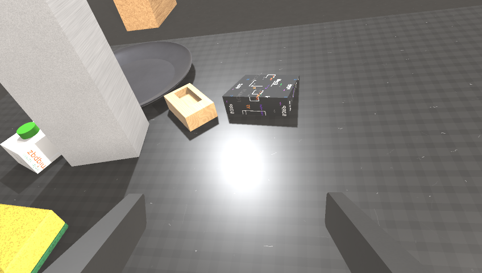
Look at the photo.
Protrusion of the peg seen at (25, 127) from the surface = 10 mm
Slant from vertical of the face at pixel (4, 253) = 90 degrees
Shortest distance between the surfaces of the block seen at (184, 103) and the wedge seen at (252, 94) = 14 mm
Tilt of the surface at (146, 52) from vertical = 69 degrees
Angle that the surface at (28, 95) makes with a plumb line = 0 degrees
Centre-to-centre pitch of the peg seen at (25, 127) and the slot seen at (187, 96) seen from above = 225 mm
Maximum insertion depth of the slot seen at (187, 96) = 10 mm
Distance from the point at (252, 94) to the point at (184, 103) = 99 mm
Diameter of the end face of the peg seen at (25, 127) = 25 mm
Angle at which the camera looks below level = 42 degrees
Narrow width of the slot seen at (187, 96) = 23 mm
